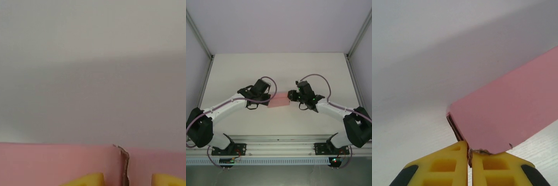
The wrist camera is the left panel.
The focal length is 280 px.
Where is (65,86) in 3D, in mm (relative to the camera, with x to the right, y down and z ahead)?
(-24, -6, 254)

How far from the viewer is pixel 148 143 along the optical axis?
190 millimetres

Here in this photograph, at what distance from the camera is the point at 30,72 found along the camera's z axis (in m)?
0.290

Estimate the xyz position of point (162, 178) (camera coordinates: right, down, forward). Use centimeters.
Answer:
(2.2, 2.7, 8.6)

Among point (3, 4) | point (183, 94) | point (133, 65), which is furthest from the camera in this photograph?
point (3, 4)

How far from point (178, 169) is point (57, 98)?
0.421 ft

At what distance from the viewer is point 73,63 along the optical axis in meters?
0.254

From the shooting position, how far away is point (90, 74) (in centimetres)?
23.9

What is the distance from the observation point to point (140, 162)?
0.621 feet

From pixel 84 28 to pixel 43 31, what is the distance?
5.6 centimetres

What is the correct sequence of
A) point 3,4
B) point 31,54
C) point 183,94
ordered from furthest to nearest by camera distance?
point 3,4 → point 31,54 → point 183,94

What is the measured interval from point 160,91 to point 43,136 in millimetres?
119

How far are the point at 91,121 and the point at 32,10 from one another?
15.7 centimetres

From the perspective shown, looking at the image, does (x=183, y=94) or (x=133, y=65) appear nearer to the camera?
(x=183, y=94)

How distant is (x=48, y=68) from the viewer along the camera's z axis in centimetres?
27.4

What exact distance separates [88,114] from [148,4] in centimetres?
10.2

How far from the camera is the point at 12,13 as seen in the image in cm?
33.7

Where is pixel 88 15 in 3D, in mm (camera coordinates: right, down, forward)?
(-4, -71, 255)

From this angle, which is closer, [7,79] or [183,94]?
[183,94]

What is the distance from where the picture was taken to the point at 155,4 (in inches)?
8.33

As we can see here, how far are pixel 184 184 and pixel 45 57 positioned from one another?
22.2 centimetres

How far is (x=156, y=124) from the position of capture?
0.622ft
